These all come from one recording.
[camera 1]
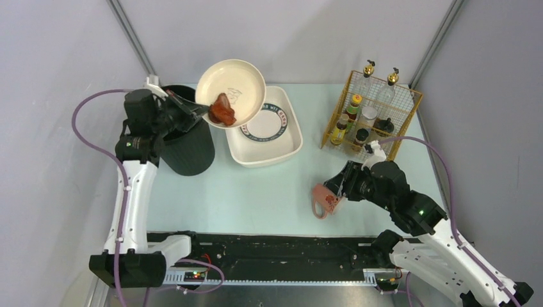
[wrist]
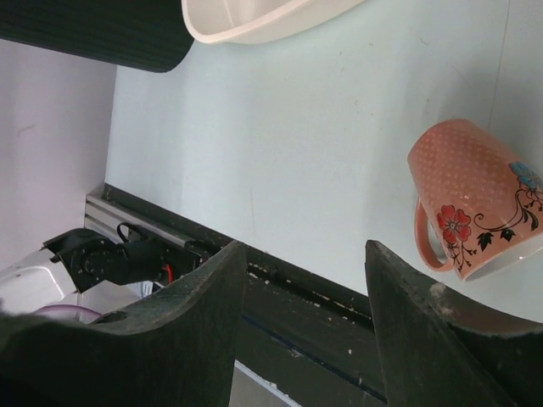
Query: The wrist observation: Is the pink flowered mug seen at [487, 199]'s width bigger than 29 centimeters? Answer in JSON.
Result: {"estimate": false}
